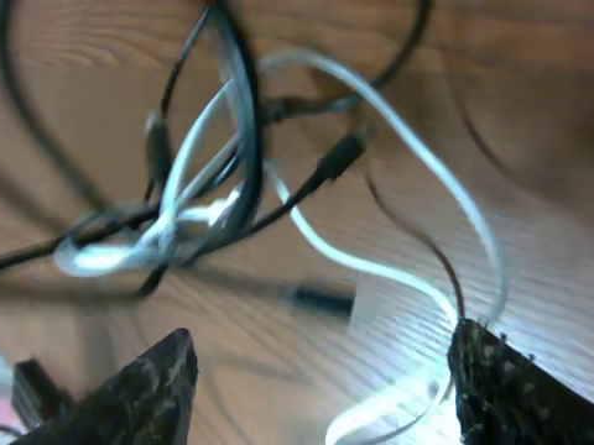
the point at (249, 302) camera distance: 27.1 cm
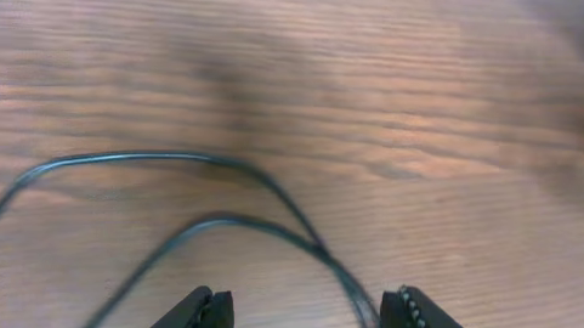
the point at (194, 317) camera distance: 7.5 cm
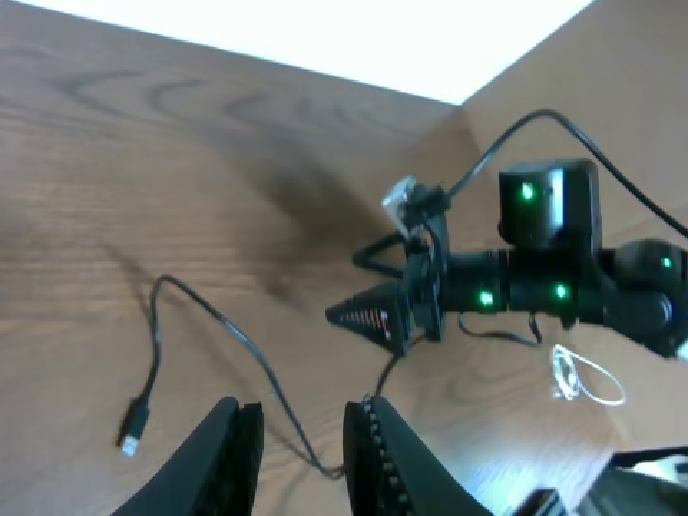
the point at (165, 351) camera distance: 41.1 cm
